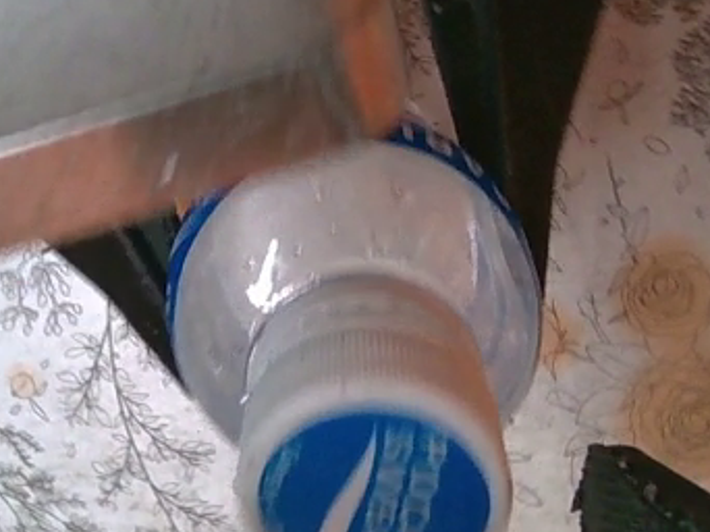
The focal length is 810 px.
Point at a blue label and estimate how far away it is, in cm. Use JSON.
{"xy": [374, 499], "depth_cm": 8.4}
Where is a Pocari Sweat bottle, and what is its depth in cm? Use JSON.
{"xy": [356, 312], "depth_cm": 9.8}
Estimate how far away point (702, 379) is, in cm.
24.2
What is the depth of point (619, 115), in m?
0.230
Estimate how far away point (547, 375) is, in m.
0.249
